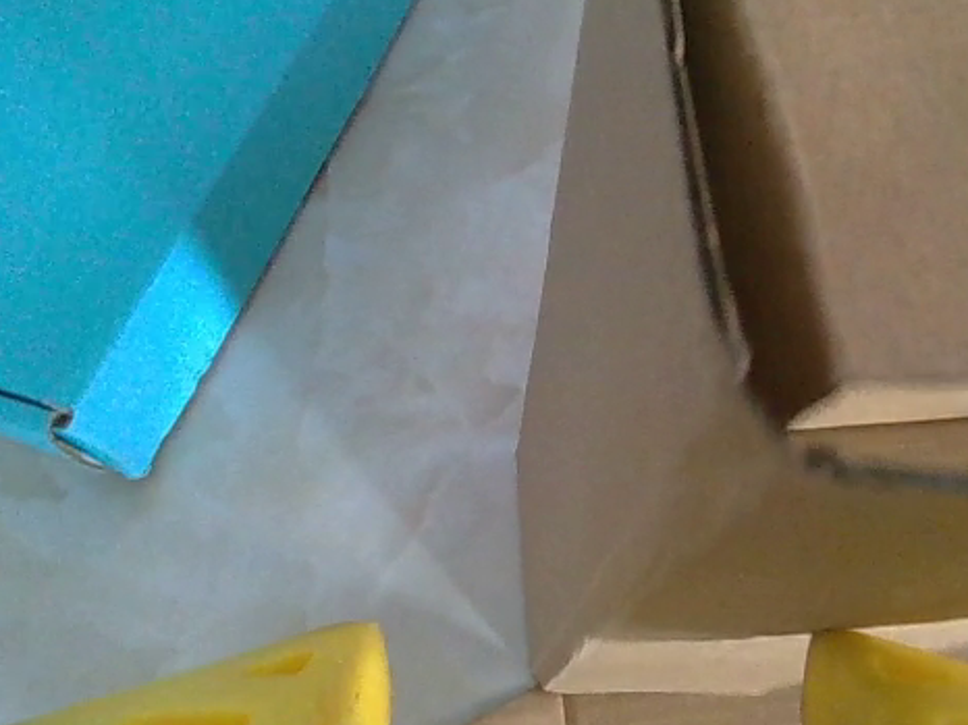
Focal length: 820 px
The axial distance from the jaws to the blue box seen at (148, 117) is 11.9 cm.
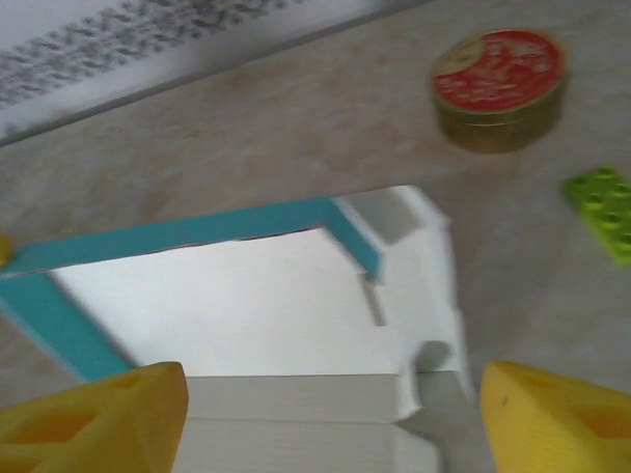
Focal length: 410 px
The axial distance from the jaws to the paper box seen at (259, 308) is 10.9 cm.
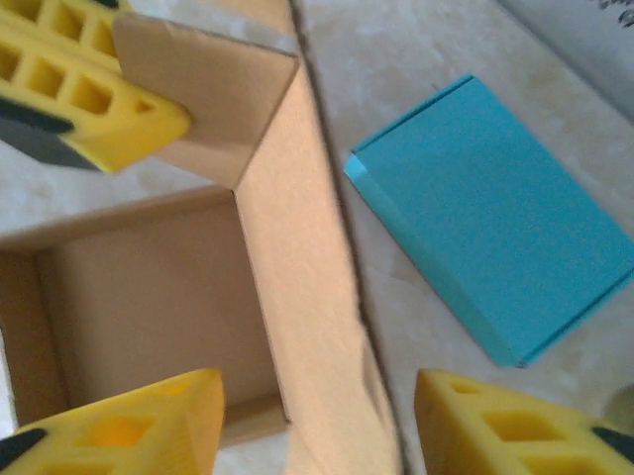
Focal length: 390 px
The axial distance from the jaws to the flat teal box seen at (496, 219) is 19.7 cm.
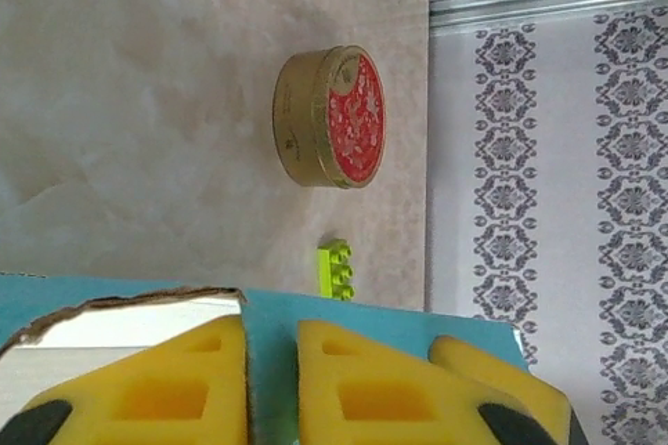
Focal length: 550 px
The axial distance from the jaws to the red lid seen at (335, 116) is 25.1 cm.
